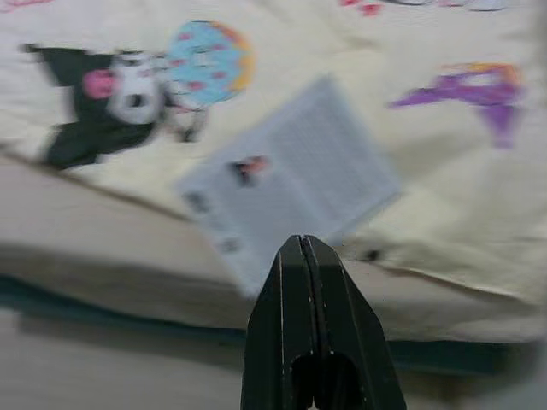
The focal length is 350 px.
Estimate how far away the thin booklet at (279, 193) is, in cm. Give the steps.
True size ≈ 19.9 cm
Opposite edges: (210, 239), (368, 134)
Apparent size = √((368 - 210)² + (239 - 134)²) = 190 px
Distance = focal length × true size / apparent size = 350 × 19.9 / 190 = 36.7 cm
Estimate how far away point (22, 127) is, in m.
0.430
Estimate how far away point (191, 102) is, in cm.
43.2
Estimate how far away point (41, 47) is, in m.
0.468
